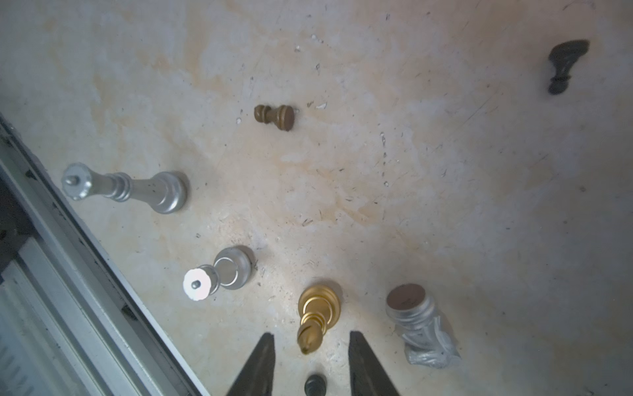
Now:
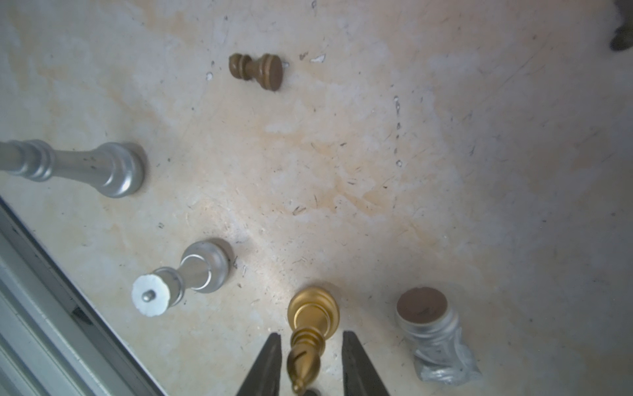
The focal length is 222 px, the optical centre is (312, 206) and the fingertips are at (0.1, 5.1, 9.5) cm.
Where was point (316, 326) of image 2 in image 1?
[321, 312]
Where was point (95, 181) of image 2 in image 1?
[153, 202]
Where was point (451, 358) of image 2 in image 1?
[433, 342]
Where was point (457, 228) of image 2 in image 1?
[436, 235]
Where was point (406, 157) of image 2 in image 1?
[391, 179]
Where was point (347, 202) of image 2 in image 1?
[345, 215]
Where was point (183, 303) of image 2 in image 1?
[213, 299]
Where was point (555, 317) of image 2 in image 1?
[523, 310]
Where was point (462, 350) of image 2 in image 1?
[442, 336]
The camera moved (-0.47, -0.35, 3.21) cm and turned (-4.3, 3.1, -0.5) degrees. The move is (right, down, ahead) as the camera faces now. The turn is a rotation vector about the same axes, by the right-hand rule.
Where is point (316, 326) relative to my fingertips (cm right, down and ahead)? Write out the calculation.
Match in image 1: (321, 312)
Lens distortion: small
Without the rotation = (321, 312) rotated by (4.3, -3.1, 0.5) degrees = (308, 292)
Disparity in y = 292 - 326 = -34 px
Pixels from centre = 292 - 206 = 86 px
Depth = (focal length * move down - pixels from centre * move ahead) / disparity = (222 * (-0.35) - 86 * 3.21) / (-34) = (-77.7 - 276.06) / (-34) = -353.76 / (-34) = 10.4 cm
Right of the camera ~ 0.2 cm
Down from the camera ~ 5.2 cm
From the fingertips = (right, down, depth) - fingertips = (0.2, 5.2, 10.4) - (0.1, 5.1, 9.5) = (0.1, 0.1, 0.9) cm
Between the fingers? maybe
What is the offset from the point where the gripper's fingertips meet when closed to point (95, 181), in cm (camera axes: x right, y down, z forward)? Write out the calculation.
Match in image 1: (153, 202)
Lens distortion: small
Without the rotation = (153, 202) rotated by (4.3, -3.1, 0.5) degrees = (133, 183)
Disparity in x = 133 - 95 = 38 px
Pixels from centre = 133 - 312 = -179 px
Depth = (focal length * move right - pixels from centre * move ahead) / disparity = (222 * (-0.47) - (-179) * 3.21) / 38 = (-104.34 - (-574.59)) / 38 = 470.25 / 38 = 12.4 cm
Right of the camera = (x - centre x) * depth / focal length = (95 - 312) * 12.4 / 222 = -12.1 cm
Down from the camera = (y - centre y) * depth / focal length = (181 - 206) * 12.4 / 222 = -1.4 cm
From the fingertips = (right, down, depth) - fingertips = (-12.1, -1.4, 12.4) - (0.1, 5.1, 9.5) = (-12.2, -6.5, 2.9) cm
Between the fingers? no
